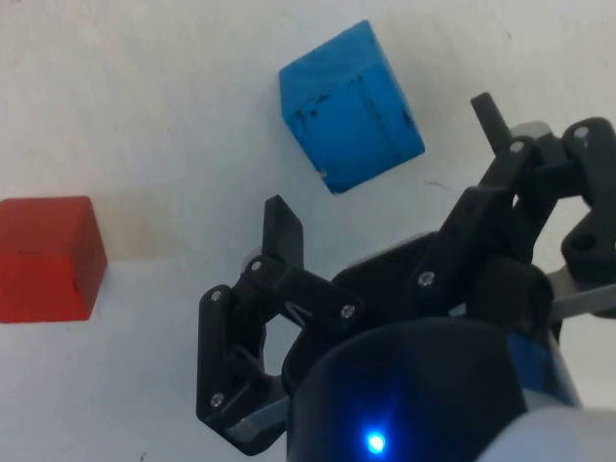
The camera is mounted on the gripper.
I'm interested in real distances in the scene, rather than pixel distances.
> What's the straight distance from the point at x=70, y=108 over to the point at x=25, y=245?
72 mm.
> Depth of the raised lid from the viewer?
Not in view.
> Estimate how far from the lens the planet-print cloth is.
Can't see any planet-print cloth.
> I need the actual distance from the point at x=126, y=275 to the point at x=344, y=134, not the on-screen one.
182 mm.
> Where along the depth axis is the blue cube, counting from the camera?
253 mm.
